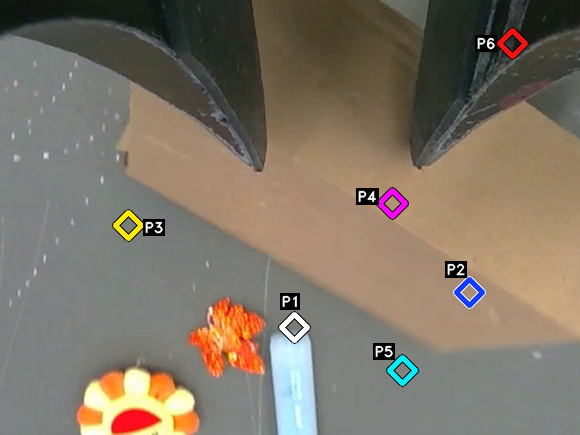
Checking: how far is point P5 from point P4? 0.184 m
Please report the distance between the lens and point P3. 0.295 m
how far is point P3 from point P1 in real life 0.109 m
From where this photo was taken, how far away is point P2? 0.182 m
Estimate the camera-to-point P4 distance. 0.160 m
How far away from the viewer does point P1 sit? 0.308 m
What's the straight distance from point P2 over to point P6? 0.127 m
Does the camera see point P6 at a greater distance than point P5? No
